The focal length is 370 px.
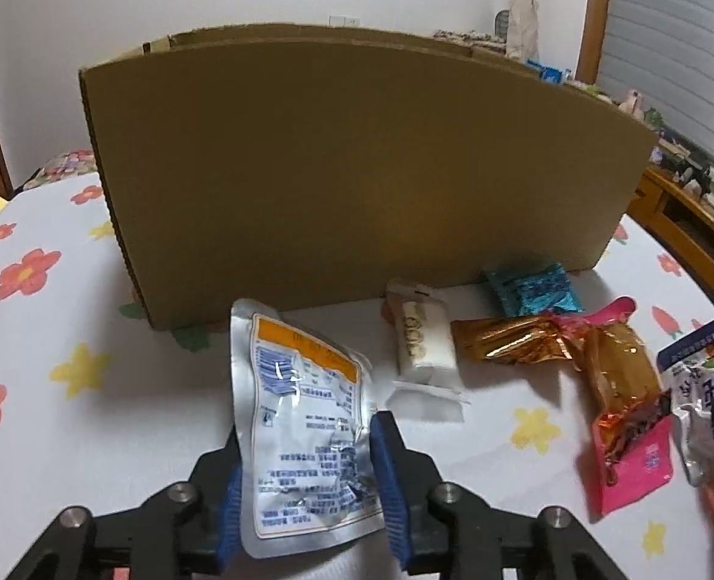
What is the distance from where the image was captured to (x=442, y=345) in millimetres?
156

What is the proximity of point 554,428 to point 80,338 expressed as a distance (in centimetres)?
23.2

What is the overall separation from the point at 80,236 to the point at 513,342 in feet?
0.911

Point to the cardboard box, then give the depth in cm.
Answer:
(359, 166), 13.3 cm

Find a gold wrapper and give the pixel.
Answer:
(510, 339)

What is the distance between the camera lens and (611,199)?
197 millimetres

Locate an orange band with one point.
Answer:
[306, 347]

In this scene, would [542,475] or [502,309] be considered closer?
[542,475]

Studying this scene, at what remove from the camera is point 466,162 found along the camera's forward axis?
146 mm

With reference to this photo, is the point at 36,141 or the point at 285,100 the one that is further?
the point at 36,141

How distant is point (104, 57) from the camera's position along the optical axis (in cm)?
125.9

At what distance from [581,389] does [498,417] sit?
0.058m

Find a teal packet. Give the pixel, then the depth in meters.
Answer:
(531, 287), 0.195 meters

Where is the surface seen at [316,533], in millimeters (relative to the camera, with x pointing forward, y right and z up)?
(92, -11, -71)

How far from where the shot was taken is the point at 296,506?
0.092m

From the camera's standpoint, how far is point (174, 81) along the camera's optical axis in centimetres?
8.9

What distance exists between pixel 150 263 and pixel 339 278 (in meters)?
0.084

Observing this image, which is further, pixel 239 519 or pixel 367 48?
pixel 367 48

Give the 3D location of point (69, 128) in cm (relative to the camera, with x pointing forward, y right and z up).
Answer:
(139.1, -147.1, 91.3)

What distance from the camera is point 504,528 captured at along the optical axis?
0.066m

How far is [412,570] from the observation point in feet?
0.201

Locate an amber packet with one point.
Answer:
(622,384)

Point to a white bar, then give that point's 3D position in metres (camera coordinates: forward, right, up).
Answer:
(422,339), at (0.157, 0.028, -0.021)
